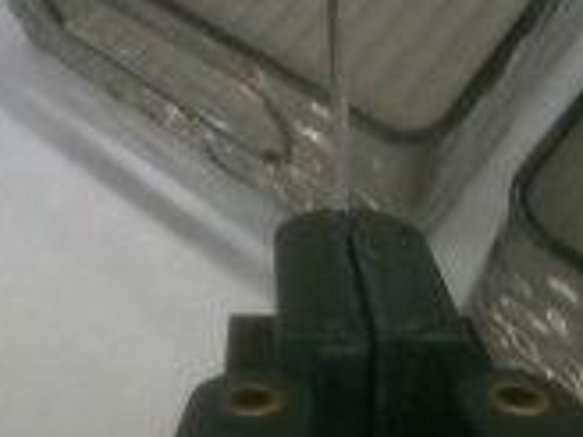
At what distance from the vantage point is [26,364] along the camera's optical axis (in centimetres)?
21.2

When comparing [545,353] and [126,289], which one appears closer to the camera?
[545,353]

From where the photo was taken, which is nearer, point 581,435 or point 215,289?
point 581,435

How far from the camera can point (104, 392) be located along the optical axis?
0.208 meters

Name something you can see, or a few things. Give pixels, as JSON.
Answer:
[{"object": "shiny metal spoon", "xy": [332, 5]}]

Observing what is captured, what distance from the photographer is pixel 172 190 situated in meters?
0.232

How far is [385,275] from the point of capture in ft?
0.292

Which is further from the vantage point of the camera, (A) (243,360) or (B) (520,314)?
(B) (520,314)

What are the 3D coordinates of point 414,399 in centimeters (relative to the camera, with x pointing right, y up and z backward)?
(1.2, -1.8, -7.7)

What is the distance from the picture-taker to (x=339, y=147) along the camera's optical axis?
155 millimetres

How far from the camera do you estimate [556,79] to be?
0.778 ft

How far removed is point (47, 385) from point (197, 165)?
0.252 feet

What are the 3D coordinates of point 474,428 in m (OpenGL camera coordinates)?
(0.016, -0.018, -0.067)

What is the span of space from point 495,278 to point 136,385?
0.100 metres

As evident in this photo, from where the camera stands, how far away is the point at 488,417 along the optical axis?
0.068 metres

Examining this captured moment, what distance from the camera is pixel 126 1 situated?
0.573 ft

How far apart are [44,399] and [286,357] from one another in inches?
5.92

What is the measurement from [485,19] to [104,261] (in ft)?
0.463
